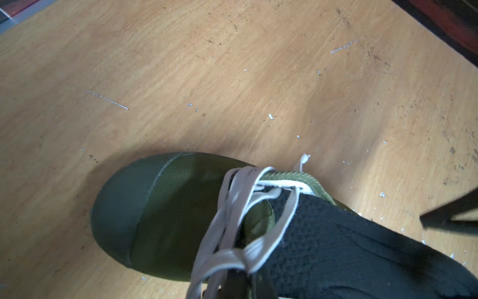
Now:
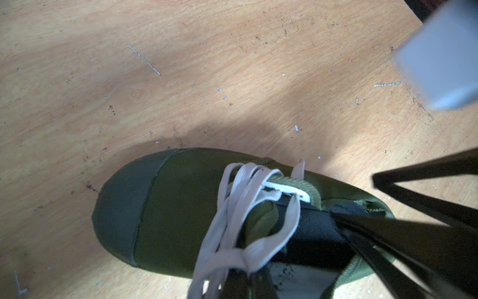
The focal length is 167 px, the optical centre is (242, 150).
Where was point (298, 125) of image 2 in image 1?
[271, 113]
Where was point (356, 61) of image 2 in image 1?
[309, 34]
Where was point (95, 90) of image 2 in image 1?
[70, 145]
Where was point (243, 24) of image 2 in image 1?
[193, 32]
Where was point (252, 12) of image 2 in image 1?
[198, 17]
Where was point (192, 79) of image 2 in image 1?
[160, 102]
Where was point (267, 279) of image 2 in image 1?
on the gripper
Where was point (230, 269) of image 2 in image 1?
on the gripper
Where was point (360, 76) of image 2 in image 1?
[315, 47]
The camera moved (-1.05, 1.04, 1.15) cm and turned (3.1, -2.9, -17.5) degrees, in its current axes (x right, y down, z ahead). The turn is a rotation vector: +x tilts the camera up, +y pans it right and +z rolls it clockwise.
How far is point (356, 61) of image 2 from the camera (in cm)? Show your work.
Match in image 1: (309, 34)
Lens distortion: small, but non-square pixels can throw off triangulation
Depth ≈ 25.9 cm
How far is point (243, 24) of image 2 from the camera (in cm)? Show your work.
Match in image 1: (193, 32)
Lens distortion: small, but non-square pixels can throw off triangulation
Depth ≈ 23.0 cm
